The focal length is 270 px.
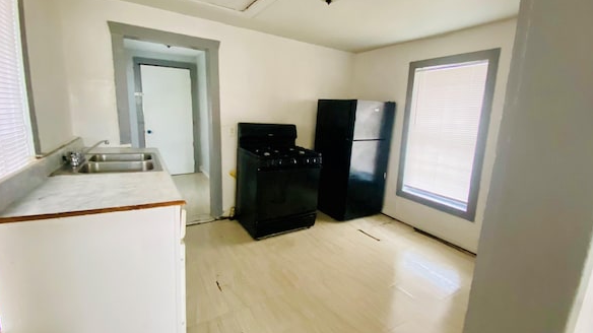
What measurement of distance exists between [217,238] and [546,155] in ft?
9.26

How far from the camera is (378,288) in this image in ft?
7.18

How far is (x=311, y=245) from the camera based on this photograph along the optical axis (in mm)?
2830

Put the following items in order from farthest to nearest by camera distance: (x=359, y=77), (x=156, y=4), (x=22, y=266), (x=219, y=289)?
(x=359, y=77) → (x=156, y=4) → (x=219, y=289) → (x=22, y=266)

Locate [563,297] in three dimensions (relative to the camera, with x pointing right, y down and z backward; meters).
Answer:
(0.51, 0.25, -0.52)

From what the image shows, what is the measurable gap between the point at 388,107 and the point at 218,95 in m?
2.09

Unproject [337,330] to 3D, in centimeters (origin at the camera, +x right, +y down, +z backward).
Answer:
(27, 106, -176)

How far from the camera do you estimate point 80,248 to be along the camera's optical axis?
3.88 feet

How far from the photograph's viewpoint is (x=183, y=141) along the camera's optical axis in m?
5.11

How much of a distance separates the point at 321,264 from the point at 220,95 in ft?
6.90

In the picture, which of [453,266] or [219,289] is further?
[453,266]

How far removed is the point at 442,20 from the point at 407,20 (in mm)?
306

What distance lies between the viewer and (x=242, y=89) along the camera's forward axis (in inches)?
125

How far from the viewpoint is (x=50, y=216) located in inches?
43.8

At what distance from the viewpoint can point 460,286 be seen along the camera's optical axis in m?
2.27

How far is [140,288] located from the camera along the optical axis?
1.33 meters

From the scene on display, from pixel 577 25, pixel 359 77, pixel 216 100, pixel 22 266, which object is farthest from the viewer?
pixel 359 77

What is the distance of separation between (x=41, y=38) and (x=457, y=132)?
3635 mm

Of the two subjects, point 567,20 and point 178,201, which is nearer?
point 567,20

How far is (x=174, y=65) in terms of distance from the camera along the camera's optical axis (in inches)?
186

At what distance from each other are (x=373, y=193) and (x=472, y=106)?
1.52 metres

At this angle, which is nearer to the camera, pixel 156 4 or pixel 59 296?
pixel 59 296

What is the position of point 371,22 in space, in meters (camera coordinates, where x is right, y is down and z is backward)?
(0.73, -1.41, -2.59)
